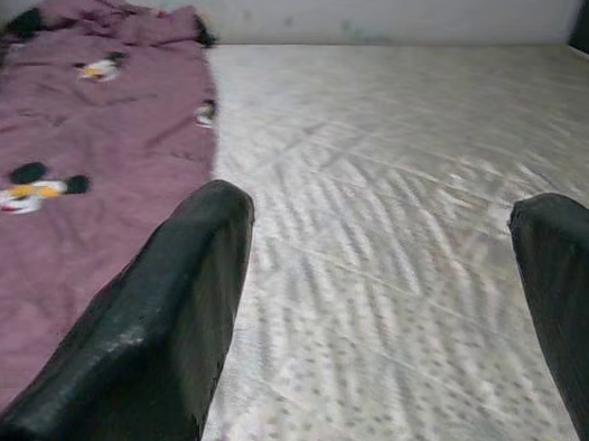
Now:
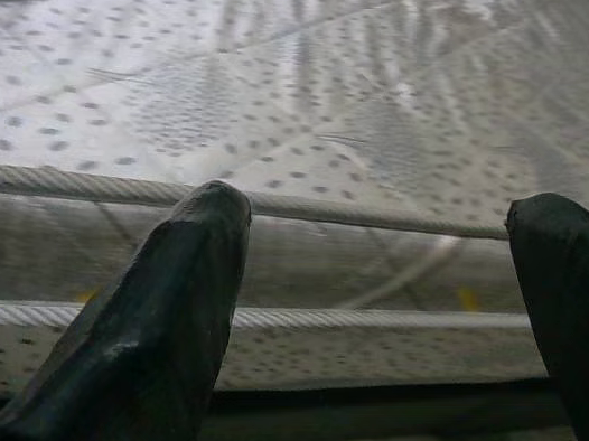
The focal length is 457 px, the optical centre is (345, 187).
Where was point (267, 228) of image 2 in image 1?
out of view
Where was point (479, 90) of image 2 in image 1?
hidden
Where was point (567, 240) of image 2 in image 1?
on the gripper
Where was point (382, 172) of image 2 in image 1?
out of view
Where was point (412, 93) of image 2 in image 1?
[497, 391]
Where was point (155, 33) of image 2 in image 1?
[301, 433]
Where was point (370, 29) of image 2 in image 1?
[440, 323]
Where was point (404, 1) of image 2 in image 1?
[453, 263]
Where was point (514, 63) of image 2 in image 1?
hidden
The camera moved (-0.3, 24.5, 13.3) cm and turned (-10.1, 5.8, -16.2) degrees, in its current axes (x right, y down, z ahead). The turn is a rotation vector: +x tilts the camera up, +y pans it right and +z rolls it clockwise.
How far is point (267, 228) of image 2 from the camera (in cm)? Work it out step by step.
Same point in image 1: out of view, so can't triangulate
Estimated depth: about 25.7 cm
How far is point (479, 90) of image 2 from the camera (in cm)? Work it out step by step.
Same point in image 1: hidden, so can't triangulate
Estimated depth: about 45.7 cm
